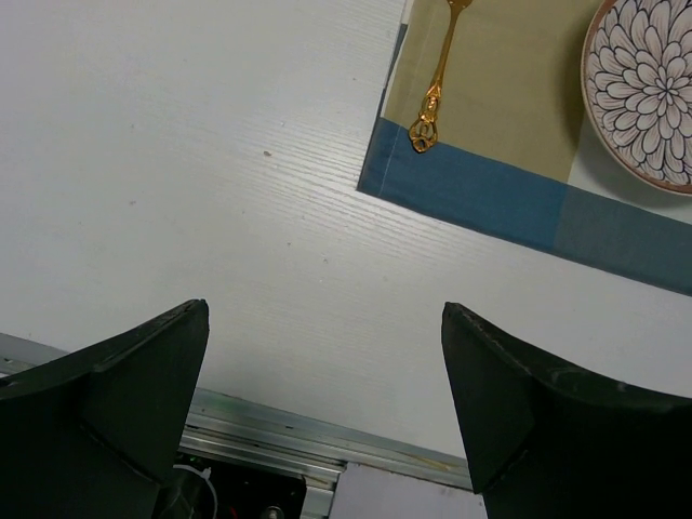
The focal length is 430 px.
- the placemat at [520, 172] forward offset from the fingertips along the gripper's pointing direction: 0.223 meters
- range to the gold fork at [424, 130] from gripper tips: 0.275 meters
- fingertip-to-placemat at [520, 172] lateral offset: 0.168 meters right
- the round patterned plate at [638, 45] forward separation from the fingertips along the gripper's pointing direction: 0.321 meters
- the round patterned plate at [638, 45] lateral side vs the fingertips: Right
